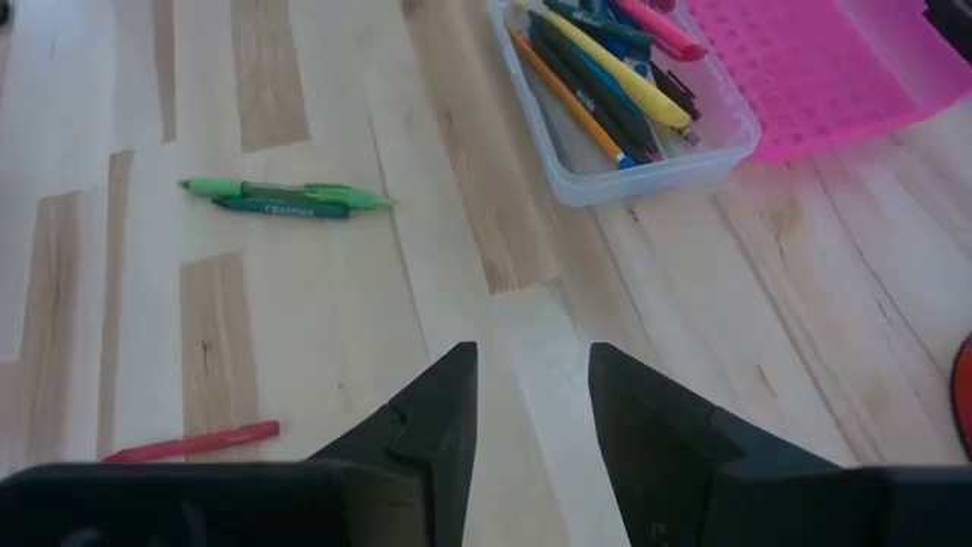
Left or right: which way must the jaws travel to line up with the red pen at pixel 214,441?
Left
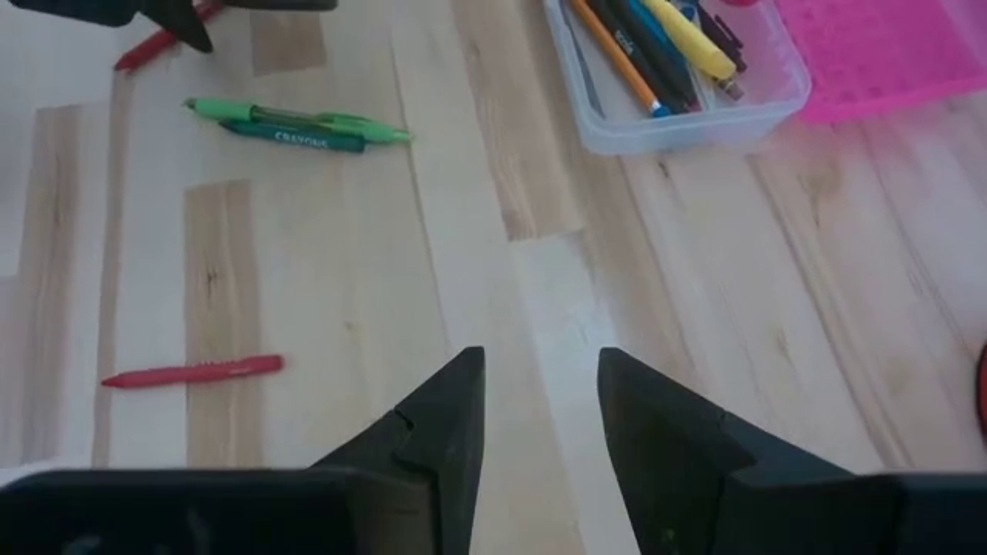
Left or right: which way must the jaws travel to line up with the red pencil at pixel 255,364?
Left
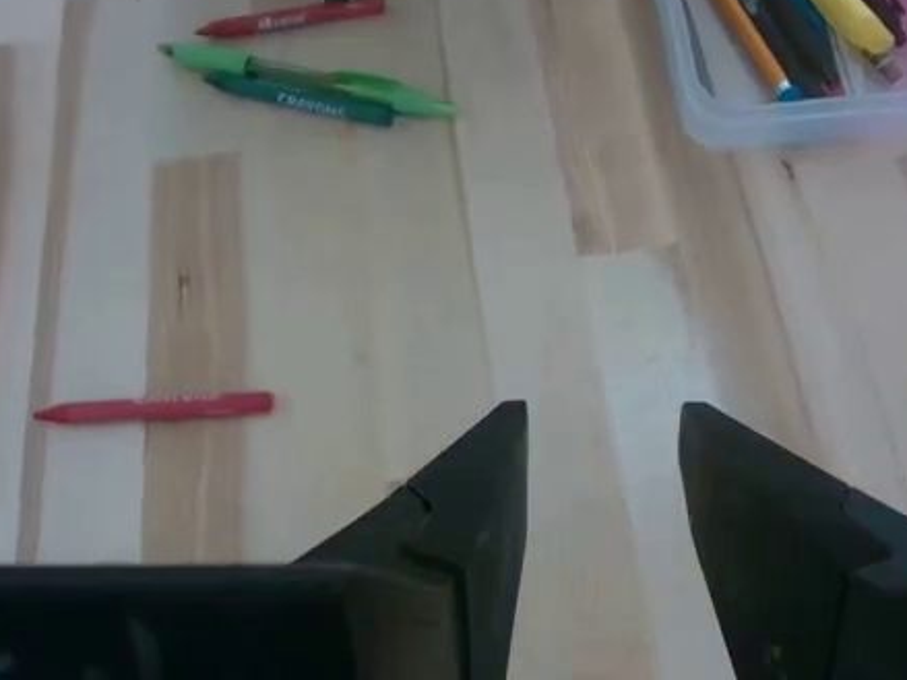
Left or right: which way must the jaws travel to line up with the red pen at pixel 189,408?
Left
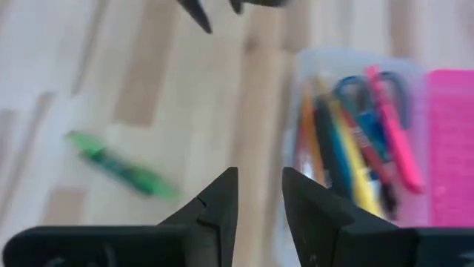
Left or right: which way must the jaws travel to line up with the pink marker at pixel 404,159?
Right
